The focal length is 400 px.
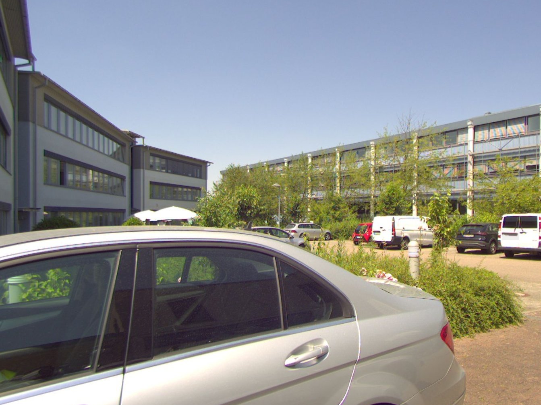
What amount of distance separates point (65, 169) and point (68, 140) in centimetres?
193

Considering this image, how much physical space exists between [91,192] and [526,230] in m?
29.2

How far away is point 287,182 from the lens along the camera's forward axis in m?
44.7

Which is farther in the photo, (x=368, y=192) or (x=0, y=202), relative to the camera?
(x=368, y=192)

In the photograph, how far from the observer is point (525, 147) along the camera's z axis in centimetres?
3204

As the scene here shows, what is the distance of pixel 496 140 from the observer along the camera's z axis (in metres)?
34.0

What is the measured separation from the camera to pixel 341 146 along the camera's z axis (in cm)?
4425

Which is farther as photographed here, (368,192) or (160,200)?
(160,200)

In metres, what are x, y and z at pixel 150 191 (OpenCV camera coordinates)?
(-14.16, -1.27, 47.36)

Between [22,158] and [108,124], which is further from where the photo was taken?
[108,124]

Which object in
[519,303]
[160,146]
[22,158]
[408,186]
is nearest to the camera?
[519,303]

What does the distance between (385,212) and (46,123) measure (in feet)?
68.8

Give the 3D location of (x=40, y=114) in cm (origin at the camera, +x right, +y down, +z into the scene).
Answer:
(-1335, -488, 2358)

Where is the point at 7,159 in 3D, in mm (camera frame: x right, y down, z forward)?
(-11740, -1830, 18109)

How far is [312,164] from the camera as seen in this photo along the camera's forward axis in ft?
151

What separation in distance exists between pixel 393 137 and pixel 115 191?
86.7 ft

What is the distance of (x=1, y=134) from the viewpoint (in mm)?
17974

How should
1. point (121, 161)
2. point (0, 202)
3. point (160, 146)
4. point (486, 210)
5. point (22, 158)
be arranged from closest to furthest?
point (0, 202) → point (22, 158) → point (486, 210) → point (121, 161) → point (160, 146)

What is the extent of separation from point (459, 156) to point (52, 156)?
33.5 metres

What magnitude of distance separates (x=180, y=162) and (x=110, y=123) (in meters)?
18.8

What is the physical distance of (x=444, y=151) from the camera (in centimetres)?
3823

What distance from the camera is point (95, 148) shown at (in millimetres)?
33174

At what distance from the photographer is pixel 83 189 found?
29.9 meters
